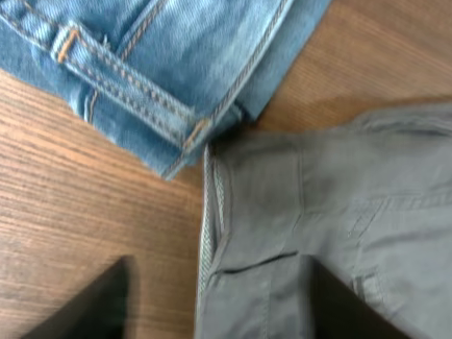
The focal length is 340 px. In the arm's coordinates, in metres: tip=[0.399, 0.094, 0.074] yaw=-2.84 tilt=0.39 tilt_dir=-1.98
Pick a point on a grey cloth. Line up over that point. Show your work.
Grey cloth: at (404, 196)
Where the gripper would land: (176, 190)
Gap right in the image ~ 0.150 m
Gap up in the image ~ -0.014 m
Image right, in the arm's axes = (cos(yaw), sin(yaw)) = (cos(-2.84), sin(-2.84)) = (-0.955, -0.297)
Image up, in the arm's axes = (-sin(yaw), cos(yaw)) = (0.297, -0.955)
Move = gap right * image right + gap up * image up = 0.150 * (-0.955, -0.297) + (-0.014) * (0.297, -0.955) = (-0.147, -0.031) m
Goal = tip + move = (0.399, 0.094) + (-0.147, -0.031) = (0.252, 0.063) m
Length of the move = sqrt((-0.147)**2 + (-0.031)**2) = 0.150 m
Lined up before the move (within 0.02 m)? 0.150 >= 0.02, so no
